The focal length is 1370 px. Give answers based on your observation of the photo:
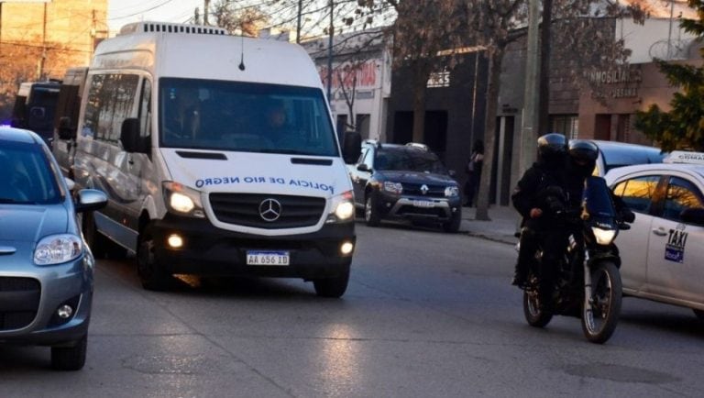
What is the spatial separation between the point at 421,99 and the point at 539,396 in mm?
28241

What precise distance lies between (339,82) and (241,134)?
38280mm

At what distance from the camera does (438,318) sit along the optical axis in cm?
1284

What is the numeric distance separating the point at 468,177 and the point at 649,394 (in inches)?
1202

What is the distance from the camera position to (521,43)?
4016 centimetres

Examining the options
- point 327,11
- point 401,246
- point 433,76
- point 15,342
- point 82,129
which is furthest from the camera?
point 433,76

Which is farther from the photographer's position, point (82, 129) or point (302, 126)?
point (82, 129)

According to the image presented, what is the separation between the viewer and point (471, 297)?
1511 cm

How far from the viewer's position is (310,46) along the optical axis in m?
54.7

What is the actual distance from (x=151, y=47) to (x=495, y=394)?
7245 mm

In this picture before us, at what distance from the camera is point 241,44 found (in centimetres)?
1483

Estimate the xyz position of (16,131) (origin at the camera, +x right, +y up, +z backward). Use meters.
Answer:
(-2.53, 0.51, -10.30)

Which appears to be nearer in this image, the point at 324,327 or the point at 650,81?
the point at 324,327

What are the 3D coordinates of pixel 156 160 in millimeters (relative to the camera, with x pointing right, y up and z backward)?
(-1953, 380, -13648)

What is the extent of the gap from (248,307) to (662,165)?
436cm

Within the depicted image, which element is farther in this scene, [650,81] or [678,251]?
[650,81]

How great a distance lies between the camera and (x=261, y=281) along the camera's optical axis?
615 inches

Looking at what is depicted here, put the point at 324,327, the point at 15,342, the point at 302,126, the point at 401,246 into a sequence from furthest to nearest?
1. the point at 401,246
2. the point at 302,126
3. the point at 324,327
4. the point at 15,342

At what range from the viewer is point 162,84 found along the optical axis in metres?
14.3

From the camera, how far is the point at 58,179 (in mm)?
9875

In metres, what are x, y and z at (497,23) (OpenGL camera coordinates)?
(3.41, 4.12, -32.12)

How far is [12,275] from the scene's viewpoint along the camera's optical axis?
848cm

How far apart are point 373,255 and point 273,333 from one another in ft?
29.1
